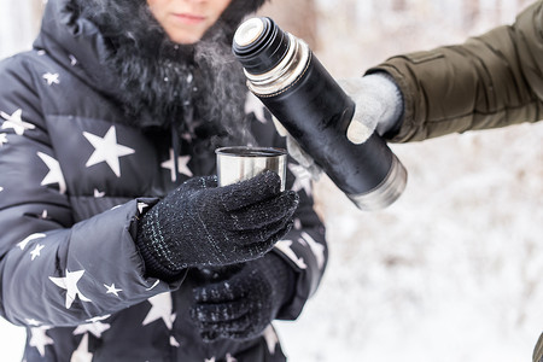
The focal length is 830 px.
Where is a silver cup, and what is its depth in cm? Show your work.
Position in the image: (249, 163)
Edges: (217, 165), (286, 161)
Span in pixels = sqrt((286 - 217)**2 + (165 - 161)**2) = 69 px
True span ~ 7.0 cm
Distance from the camera = focal length * true span / span in pixels = 830 * 7.0 / 69 = 84.2 cm
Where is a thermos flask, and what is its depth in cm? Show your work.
Position in the image: (315, 114)
Edges: (243, 24), (390, 203)
Span in pixels = sqrt((390 - 243)**2 + (203 - 24)**2) = 232 px
True span ~ 25.5 cm
Distance from the camera = focal length * true span / span in pixels = 830 * 25.5 / 232 = 91.2 cm
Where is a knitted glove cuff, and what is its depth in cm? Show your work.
Position in the image: (152, 250)
Edges: (141, 219), (164, 280)
Span in pixels = sqrt((164 - 141)**2 + (280 - 219)**2) = 65 px
True span ~ 6.9 cm
Distance from the camera = focal length * true span / span in pixels = 830 * 6.9 / 65 = 88.1 cm
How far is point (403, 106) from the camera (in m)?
1.156
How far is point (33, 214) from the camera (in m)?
0.950
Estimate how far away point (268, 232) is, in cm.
85.7
